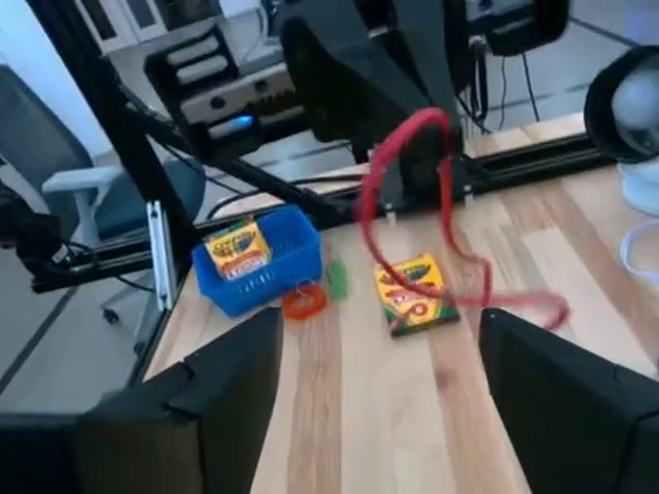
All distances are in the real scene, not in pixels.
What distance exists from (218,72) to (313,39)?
51 millimetres

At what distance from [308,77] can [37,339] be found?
8.173 feet

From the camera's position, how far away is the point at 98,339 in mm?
2029

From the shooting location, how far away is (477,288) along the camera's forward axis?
18.72 inches

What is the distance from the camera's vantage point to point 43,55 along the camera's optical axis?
3440 millimetres

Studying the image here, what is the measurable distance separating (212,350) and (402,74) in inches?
4.51

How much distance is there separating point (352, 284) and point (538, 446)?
461 mm

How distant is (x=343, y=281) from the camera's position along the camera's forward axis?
1.788 ft

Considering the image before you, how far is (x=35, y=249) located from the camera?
69.6cm

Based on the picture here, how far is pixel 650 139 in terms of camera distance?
0.454m

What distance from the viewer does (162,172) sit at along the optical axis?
61.0 centimetres

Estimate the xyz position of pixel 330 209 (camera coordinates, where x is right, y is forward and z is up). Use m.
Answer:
(0.001, 0.637, 0.054)

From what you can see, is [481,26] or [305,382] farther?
[305,382]

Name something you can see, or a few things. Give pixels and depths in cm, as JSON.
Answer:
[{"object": "blue bin", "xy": [260, 258], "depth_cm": 55.8}, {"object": "loose crayon box", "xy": [415, 297], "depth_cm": 47.7}]

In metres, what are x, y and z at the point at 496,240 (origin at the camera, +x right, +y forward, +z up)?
(0.200, 0.528, 0.007)

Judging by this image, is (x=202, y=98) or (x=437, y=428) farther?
(x=437, y=428)

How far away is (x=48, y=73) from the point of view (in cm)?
349.1

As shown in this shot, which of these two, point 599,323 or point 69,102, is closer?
point 599,323
